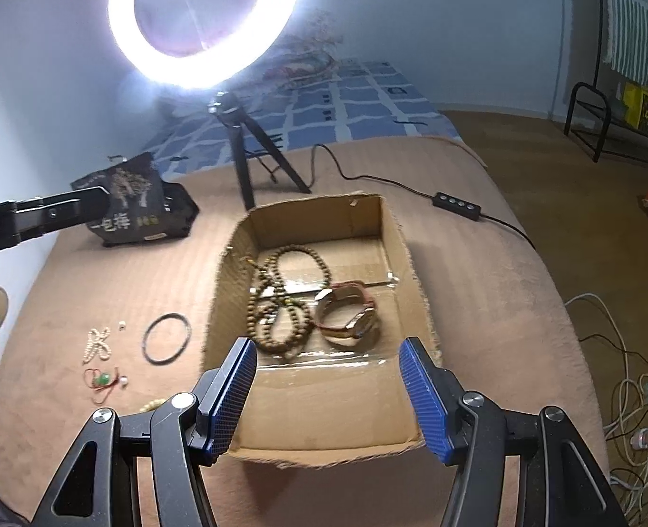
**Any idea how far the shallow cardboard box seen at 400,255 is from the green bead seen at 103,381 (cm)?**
about 38.1 centimeters

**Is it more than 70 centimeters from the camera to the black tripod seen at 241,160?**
nope

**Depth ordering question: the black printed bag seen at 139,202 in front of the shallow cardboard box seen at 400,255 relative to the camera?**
nope

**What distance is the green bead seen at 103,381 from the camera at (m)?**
about 0.267 meters

